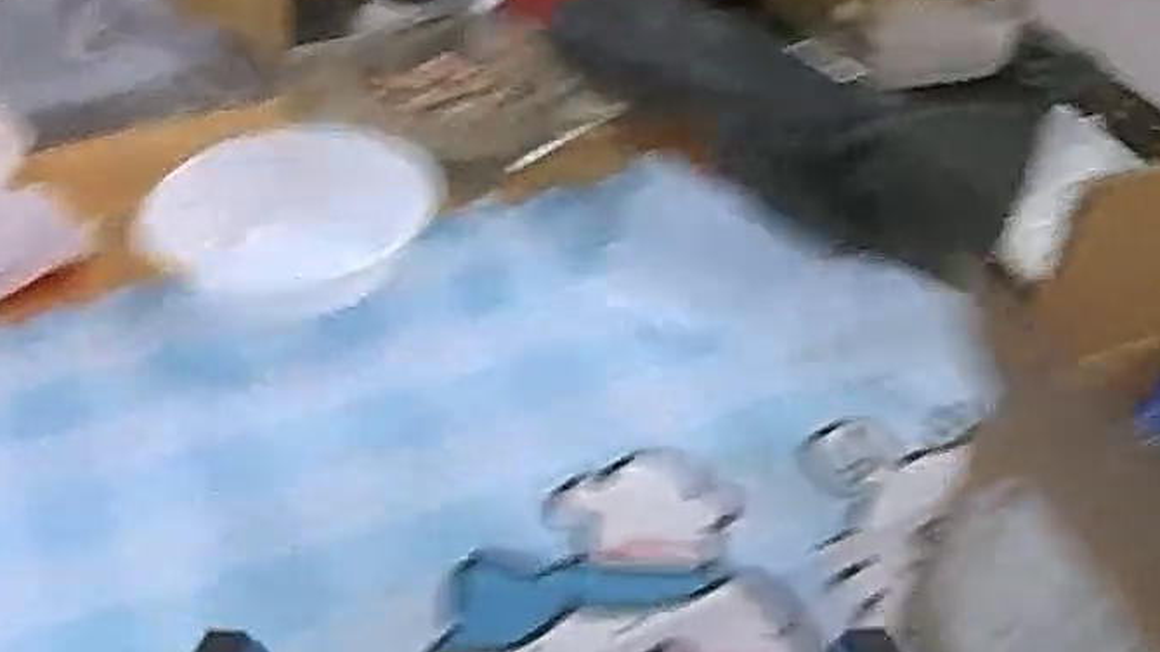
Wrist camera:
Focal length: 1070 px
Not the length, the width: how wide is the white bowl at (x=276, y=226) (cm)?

14.4

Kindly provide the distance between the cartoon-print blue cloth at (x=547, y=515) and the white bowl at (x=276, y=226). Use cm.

22.3

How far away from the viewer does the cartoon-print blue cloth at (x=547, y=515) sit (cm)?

39.9

